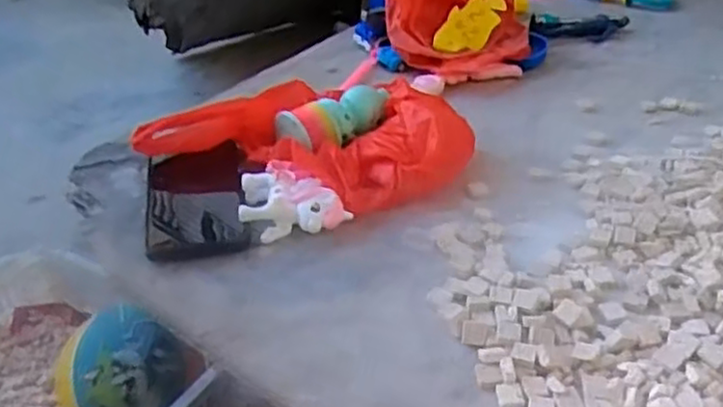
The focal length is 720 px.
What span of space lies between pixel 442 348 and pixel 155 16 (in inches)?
49.39

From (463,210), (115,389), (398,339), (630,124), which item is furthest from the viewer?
(115,389)

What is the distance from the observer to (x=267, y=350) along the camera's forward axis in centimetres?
48.3

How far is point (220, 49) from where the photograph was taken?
183.8 centimetres

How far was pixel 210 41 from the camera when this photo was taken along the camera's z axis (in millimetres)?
1809

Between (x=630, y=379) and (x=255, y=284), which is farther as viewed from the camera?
(x=255, y=284)

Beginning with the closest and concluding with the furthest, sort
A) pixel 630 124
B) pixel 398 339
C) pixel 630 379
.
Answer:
1. pixel 630 379
2. pixel 398 339
3. pixel 630 124

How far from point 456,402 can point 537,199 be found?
220 mm

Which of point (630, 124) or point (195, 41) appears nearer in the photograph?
point (630, 124)

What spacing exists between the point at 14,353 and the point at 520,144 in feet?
2.474

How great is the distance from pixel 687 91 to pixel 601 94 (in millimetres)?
94

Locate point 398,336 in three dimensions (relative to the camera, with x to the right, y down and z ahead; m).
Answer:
(0.025, 0.090, 0.491)

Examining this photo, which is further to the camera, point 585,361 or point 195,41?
point 195,41

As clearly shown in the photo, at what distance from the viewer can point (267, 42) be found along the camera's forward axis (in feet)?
6.277

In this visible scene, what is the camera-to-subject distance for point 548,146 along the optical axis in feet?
2.199

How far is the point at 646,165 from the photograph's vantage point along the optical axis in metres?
0.621

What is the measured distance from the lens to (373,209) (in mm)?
588

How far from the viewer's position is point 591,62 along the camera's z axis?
33.21 inches

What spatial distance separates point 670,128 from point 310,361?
0.431 metres

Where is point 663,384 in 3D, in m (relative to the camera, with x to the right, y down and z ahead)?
(0.182, 0.109, 0.436)

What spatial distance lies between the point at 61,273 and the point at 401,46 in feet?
2.059

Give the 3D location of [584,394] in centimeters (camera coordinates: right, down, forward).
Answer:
(13.5, 11.6, 43.9)

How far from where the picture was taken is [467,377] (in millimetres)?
459
